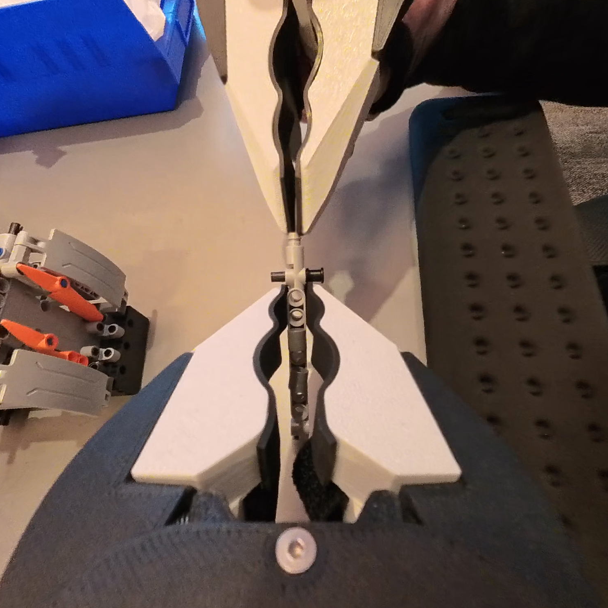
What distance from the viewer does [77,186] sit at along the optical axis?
319 mm

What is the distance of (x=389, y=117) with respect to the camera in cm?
30.6

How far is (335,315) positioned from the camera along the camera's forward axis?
111 mm

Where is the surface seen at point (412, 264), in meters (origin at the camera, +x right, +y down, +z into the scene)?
(0.077, -0.027, 0.240)

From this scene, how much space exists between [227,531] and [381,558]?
2.3 cm

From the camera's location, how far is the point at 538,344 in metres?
0.185

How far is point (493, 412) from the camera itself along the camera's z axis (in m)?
0.172

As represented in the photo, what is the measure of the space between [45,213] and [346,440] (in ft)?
1.191

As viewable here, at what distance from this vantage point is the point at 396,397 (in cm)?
7.9

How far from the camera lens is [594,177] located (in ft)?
3.660

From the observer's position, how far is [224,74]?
0.453ft

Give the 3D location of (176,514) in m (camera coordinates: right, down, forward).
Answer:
(-0.022, 0.037, 0.056)

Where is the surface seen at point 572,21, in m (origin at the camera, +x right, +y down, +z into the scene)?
(0.159, -0.166, 0.208)

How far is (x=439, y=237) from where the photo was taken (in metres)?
0.226

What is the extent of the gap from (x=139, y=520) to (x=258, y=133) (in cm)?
13.1

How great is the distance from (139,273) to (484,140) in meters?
0.284

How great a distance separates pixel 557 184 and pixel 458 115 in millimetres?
93

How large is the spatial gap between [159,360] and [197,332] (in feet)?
0.108
